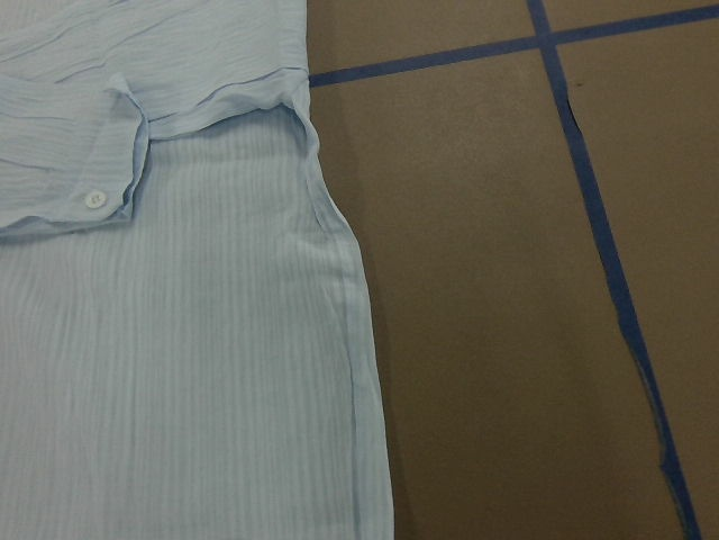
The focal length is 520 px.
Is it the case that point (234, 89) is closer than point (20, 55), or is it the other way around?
point (234, 89)

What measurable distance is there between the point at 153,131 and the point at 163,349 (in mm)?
145

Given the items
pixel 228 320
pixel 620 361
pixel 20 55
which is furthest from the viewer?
pixel 20 55

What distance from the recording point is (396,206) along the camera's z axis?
0.996 feet

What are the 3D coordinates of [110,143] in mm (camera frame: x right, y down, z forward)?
(-162, -81, 335)

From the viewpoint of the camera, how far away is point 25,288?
31.0 centimetres

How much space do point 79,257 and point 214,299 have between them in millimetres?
91

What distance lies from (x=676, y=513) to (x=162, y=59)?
1.324 feet

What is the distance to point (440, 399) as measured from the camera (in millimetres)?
264

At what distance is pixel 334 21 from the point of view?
358 mm

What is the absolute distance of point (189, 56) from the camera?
36.2cm

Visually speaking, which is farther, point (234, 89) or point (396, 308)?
point (234, 89)

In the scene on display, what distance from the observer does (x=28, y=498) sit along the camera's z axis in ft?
0.88

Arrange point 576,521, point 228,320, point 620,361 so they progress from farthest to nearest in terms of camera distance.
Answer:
point 228,320 → point 620,361 → point 576,521

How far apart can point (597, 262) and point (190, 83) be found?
0.918 ft

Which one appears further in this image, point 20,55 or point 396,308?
point 20,55

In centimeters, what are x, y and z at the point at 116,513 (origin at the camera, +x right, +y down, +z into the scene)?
(-12.4, 12.4, 26.2)

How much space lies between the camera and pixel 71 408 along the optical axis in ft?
0.93

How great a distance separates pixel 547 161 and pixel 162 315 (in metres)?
0.24

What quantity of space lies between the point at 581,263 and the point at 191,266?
0.720ft

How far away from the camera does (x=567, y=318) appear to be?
27.1 cm

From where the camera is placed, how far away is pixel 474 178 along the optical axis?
0.998 ft

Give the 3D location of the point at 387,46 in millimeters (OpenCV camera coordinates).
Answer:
(17, -147, 345)
